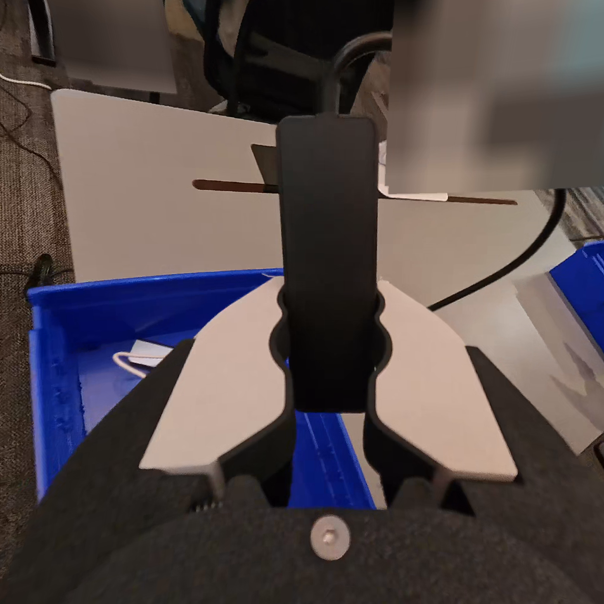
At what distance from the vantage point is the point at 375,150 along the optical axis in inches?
3.89

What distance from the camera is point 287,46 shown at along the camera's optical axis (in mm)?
1143

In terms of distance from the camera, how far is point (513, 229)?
84.6cm

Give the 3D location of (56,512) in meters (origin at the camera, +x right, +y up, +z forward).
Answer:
(-0.040, -0.035, 0.059)

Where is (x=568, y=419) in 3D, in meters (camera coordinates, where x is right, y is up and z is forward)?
(0.498, -0.219, 0.565)

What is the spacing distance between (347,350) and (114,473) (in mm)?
72

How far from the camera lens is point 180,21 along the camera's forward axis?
6.704 ft

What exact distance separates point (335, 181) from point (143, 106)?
58.7 centimetres

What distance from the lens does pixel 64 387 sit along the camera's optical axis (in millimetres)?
292

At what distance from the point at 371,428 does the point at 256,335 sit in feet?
0.14

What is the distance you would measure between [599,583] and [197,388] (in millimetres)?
79

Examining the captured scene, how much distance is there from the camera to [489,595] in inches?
1.61

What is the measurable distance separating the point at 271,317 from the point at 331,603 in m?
0.07

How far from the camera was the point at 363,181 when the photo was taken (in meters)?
0.10

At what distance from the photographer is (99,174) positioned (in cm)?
46.7

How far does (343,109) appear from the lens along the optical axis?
1350 millimetres

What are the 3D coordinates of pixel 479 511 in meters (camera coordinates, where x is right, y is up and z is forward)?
(0.031, -0.036, 0.053)

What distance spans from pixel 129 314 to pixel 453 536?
0.34 m
